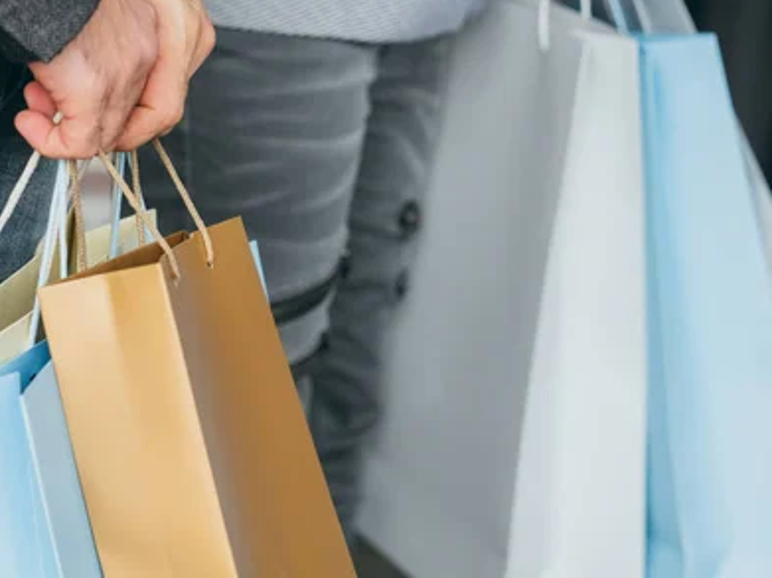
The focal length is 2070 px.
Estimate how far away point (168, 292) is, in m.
0.937
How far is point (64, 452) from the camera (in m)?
0.949
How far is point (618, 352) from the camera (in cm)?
122.0
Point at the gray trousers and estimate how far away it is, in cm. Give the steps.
Position in the image: (316, 204)
Endpoints: (293, 38), (348, 527)
Span in pixels = √((348 − 293)² + (527 − 38)²) = 492 px
Real span ≈ 31.3 cm
Distance = focal length × real span ÷ span in pixels = 2070 × 31.3 ÷ 492 = 131.7 cm
